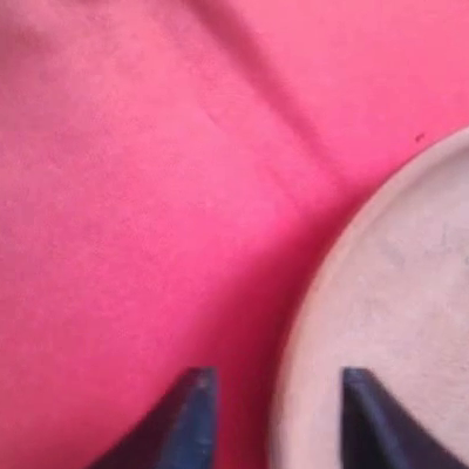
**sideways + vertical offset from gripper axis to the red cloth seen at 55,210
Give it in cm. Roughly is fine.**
left by 5 cm / up by 4 cm

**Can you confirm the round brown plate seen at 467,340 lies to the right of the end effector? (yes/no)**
yes

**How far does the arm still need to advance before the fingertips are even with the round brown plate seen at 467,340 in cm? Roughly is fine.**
4 cm

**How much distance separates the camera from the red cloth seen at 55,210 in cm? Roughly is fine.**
12 cm

